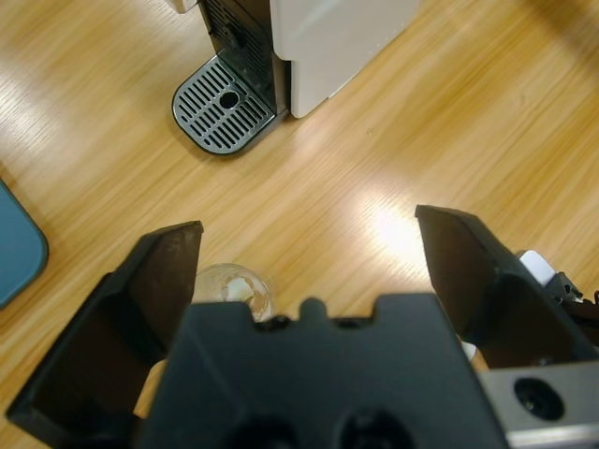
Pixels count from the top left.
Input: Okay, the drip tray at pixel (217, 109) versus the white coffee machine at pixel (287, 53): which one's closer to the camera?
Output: The white coffee machine
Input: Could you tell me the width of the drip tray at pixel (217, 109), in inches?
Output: 3.3 inches
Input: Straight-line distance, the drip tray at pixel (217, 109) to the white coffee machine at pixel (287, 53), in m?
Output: 0.113 meters
